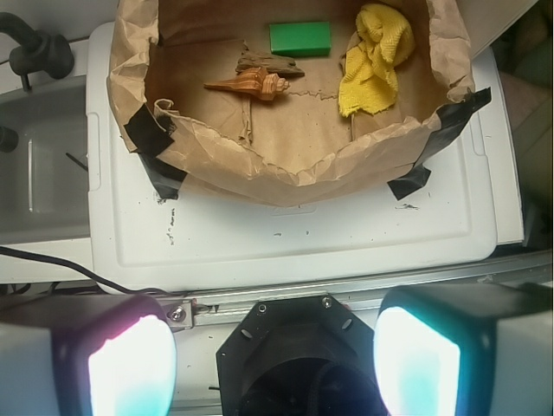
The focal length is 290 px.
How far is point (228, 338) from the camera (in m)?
0.261
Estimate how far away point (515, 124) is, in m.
0.283
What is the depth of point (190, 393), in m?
0.279
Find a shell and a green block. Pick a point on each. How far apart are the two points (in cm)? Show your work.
Shell: at (254, 81), depth ≈ 26.2 cm
Green block: at (293, 39), depth ≈ 28.2 cm
Offset across the image ≈ 6.6 cm
Depth offset = 28.2 - 26.2 = 2.0 cm
Distance = √(offset across the image² + depth offset²) = √(6.6² + 2.0²) = 6.9 cm
